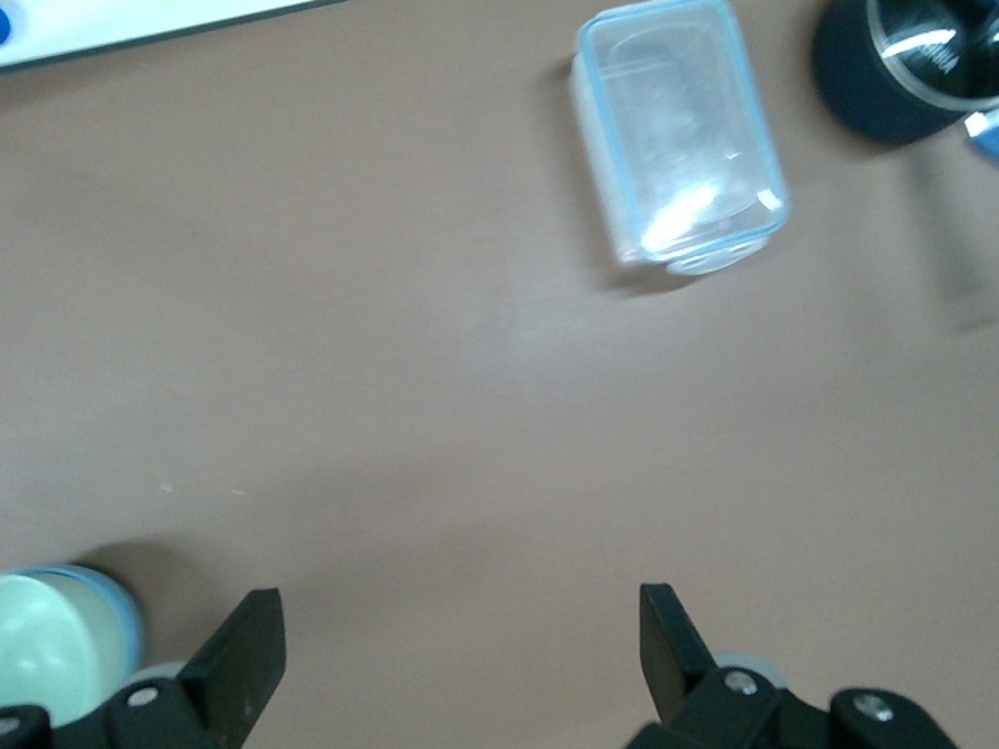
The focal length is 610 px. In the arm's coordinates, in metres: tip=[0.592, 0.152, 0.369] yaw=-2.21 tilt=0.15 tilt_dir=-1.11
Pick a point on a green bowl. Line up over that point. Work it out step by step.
Green bowl: at (39, 663)
Going straight down, the gripper lands at: (459, 452)
Offset right in the image ≈ -0.296 m
Offset up in the image ≈ -0.134 m
Image right, in the arm's axes = (cos(yaw), sin(yaw)) = (cos(-2.21), sin(-2.21)) = (-0.597, -0.803)
Image up, in the arm's axes = (-sin(yaw), cos(yaw)) = (0.803, -0.597)
Move = offset right * image right + offset up * image up = -0.296 * (-0.597, -0.803) + (-0.134) * (0.803, -0.597) = (0.069, 0.318) m
New position = tip + move = (0.592, 0.152) + (0.069, 0.318) = (0.661, 0.470) m
Distance to move = sqrt(0.069^2 + 0.318^2) = 0.325 m
Lined up to begin with (within 0.02 m)? 0.325 >= 0.02, so no
